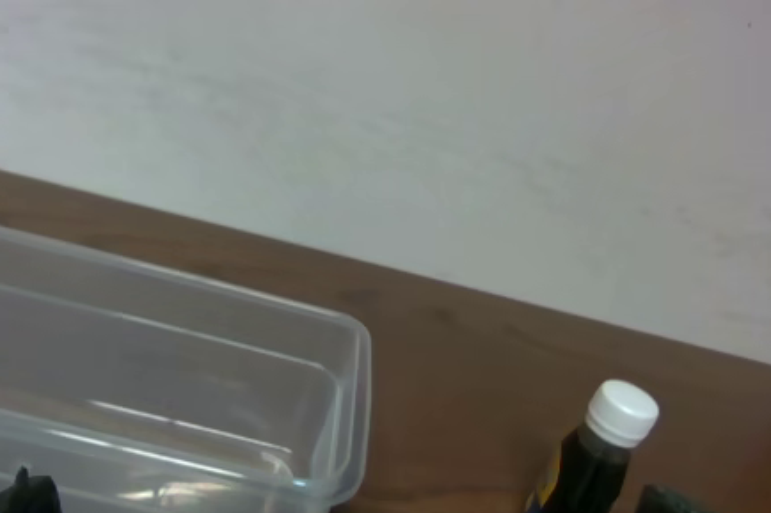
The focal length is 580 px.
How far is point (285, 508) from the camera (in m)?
0.202
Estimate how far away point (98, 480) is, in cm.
20.1
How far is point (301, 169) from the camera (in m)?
0.573
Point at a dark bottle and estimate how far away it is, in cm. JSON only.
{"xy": [576, 490], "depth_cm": 29.5}
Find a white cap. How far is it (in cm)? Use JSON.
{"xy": [624, 407], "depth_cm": 27.8}
